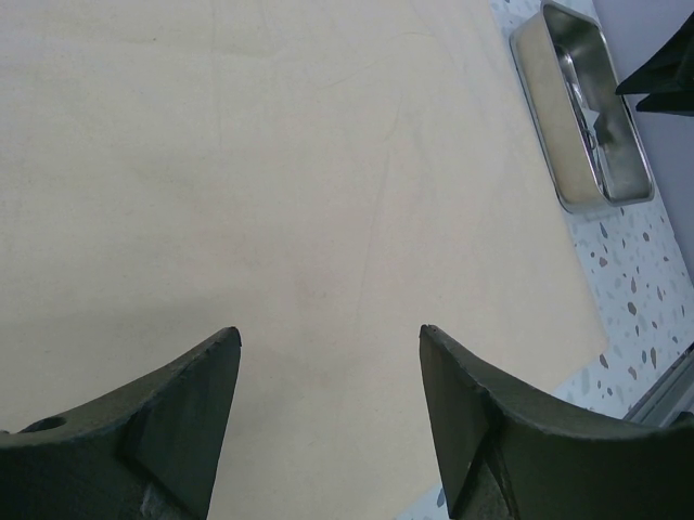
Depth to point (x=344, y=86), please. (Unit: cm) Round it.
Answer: 31 cm
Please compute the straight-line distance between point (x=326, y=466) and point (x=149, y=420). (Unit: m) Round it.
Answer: 0.18 m
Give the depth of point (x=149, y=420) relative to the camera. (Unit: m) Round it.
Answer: 0.08 m
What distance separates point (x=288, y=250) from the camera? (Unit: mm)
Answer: 255 mm
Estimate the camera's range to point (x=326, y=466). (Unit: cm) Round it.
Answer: 24 cm
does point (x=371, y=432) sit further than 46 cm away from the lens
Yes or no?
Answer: No
